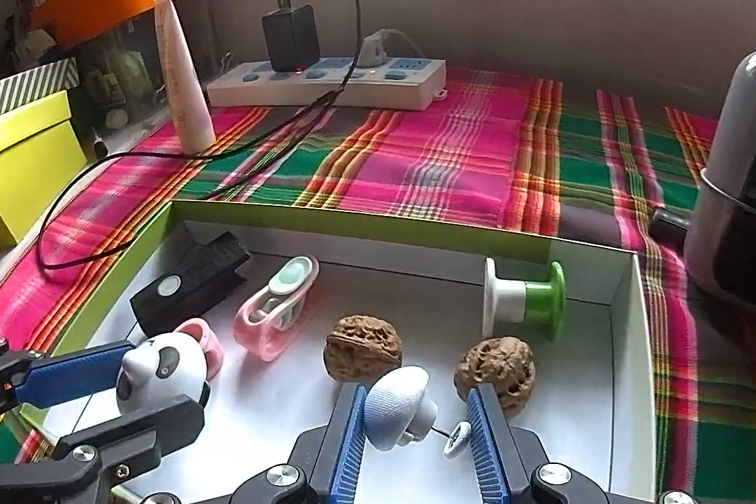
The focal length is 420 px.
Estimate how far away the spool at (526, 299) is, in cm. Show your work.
True size ≈ 3.1 cm
Edges: (483, 298), (564, 301)
Size in pixels = √((564 - 483)² + (301 - 298)²) = 81 px
Distance = focal length × true size / size in pixels = 420 × 3.1 / 81 = 16.1 cm
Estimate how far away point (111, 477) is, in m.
0.086
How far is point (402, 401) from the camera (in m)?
0.105
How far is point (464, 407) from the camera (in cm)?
15.5
